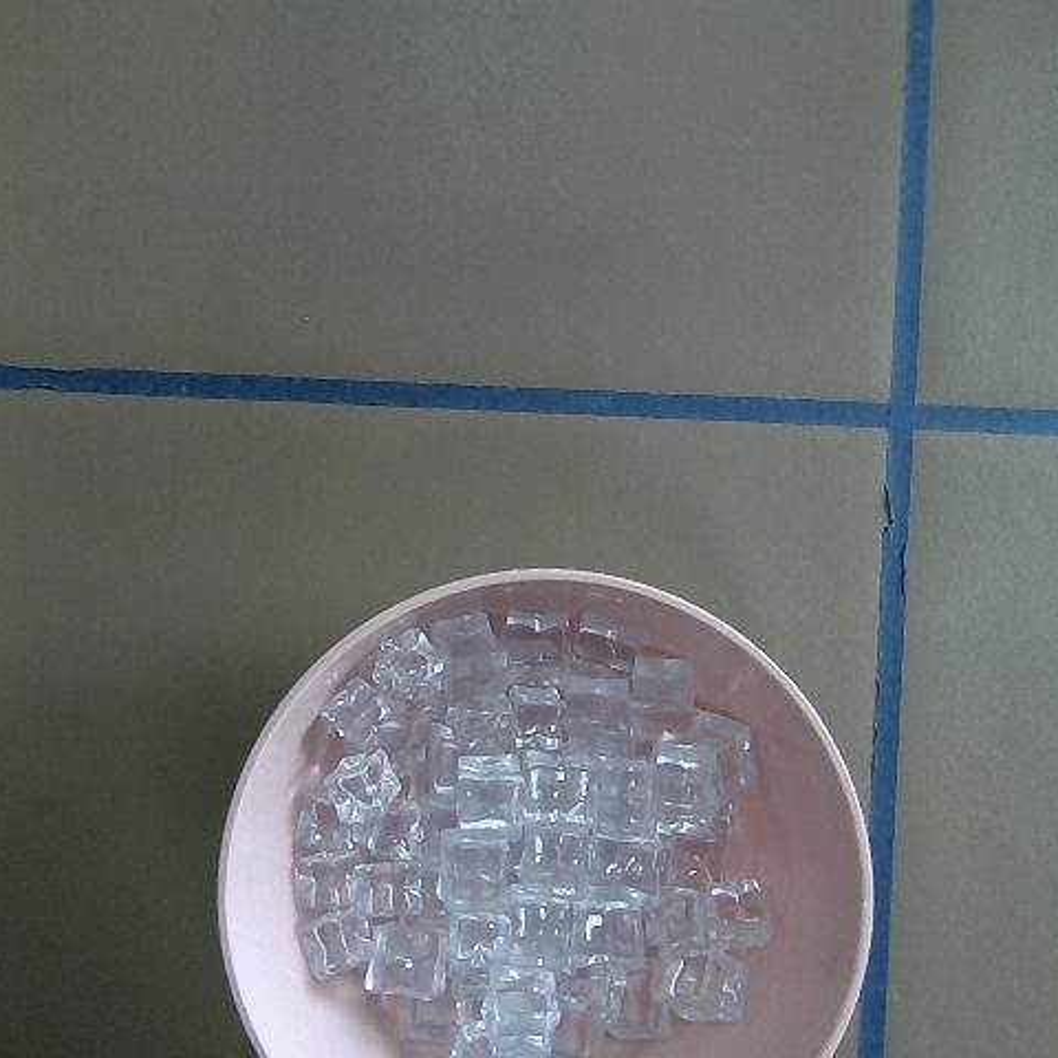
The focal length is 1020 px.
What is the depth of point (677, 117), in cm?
40.9
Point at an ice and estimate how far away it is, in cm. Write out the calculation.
Position in the image: (408, 948)
Edge pixels: (402, 994), (413, 920)
Size in pixels = sqrt((413 - 402)^2 + (994 - 920)^2) = 75 px
Real size ≈ 2.6 cm
Distance = focal length * real size / size in pixels = 1020 * 2.6 / 75 = 35.4 cm
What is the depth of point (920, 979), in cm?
40.8
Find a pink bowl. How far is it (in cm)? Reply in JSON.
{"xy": [799, 843], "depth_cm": 34.4}
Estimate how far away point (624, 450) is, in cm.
41.0
